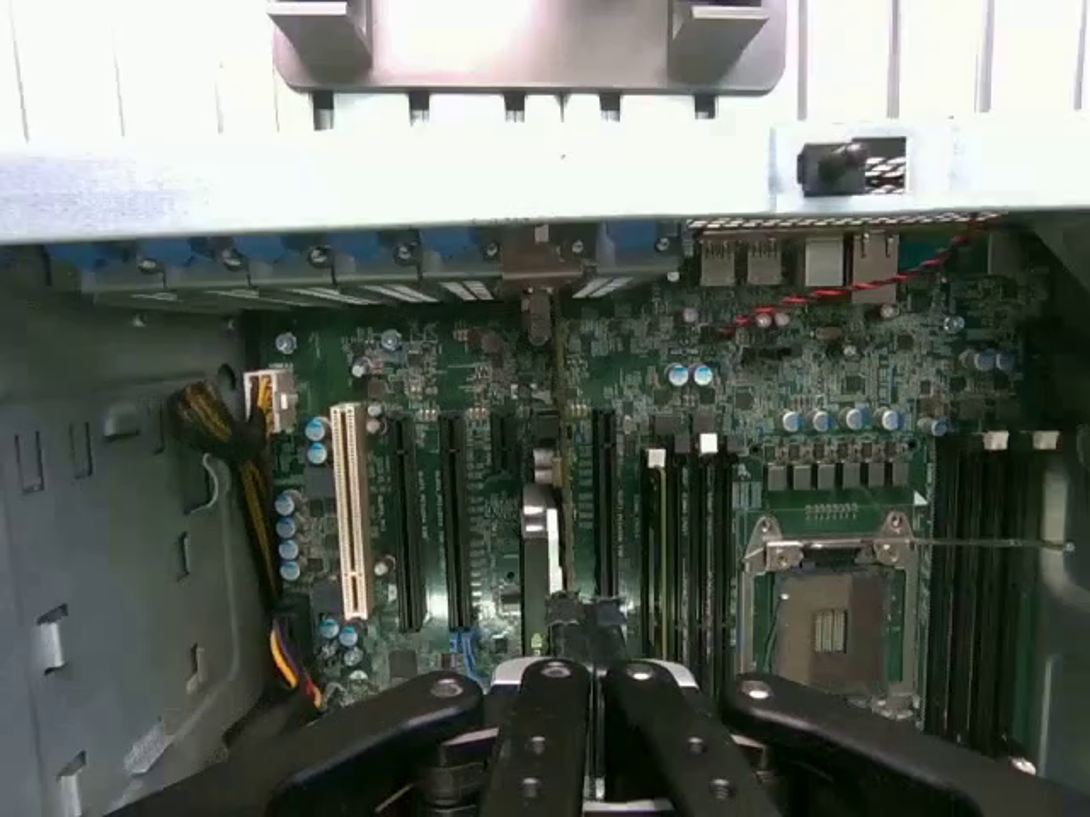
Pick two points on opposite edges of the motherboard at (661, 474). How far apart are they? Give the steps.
Physical size ≈ 27.5 cm
Endpoints: (274, 470), (935, 478)
Size in the image = √((935 - 274)² + (478 - 470)²) = 661 px
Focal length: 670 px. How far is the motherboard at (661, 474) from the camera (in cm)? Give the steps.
Distance from the camera = focal length · physical size / size in the image = 670 · 27.5 / 661 = 27.9 cm
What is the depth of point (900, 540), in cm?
27.9
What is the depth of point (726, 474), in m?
0.274
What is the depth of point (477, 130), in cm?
11.6
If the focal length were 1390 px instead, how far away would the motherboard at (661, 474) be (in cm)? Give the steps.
Distance from the camera = focal length · physical size / size in the image = 1390 · 27.5 / 661 = 57.8 cm
